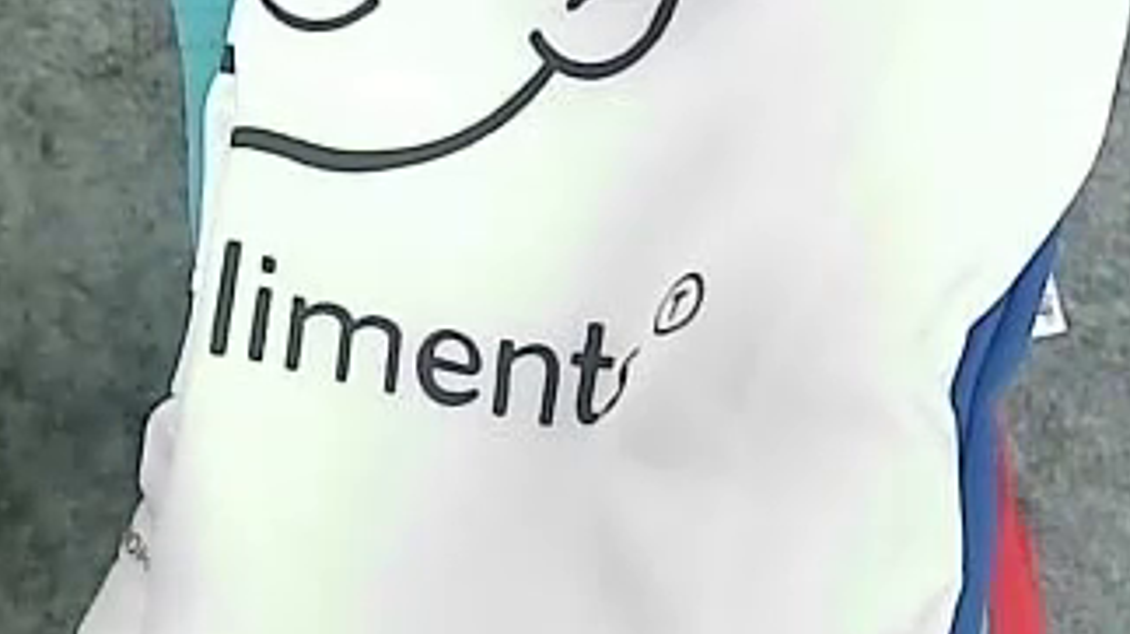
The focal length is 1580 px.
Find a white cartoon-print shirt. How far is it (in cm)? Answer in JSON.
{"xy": [592, 320], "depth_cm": 26.1}
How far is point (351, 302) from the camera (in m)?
0.252
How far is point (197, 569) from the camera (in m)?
0.245
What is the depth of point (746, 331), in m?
0.256
